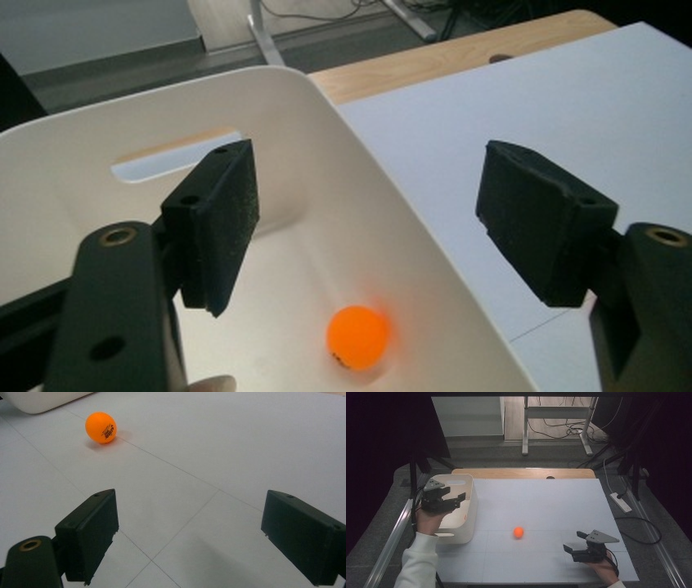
Q: From where this photo was taken, how far away is the white bin at pixel [74, 176], in inches? Digits only.
A: 8.3
Q: From where this photo was taken, how far away is the orange ball at pixel [356, 337], in inches? Digits only.
A: 9.5
Q: From where this photo was taken, how far away is the spot at pixel [113, 24], in inches? Digits only.
A: 59.9
Q: From where this photo was taken, how far away is the spot at pixel [431, 25], in inches? Digits only.
A: 76.5
Q: From where this photo was taken, how far away is the spot at pixel [402, 261], in inches? Digits only.
A: 7.2
Q: From where this photo was taken, how far away is the spot at pixel [106, 354], in inches? Digits only.
A: 2.0
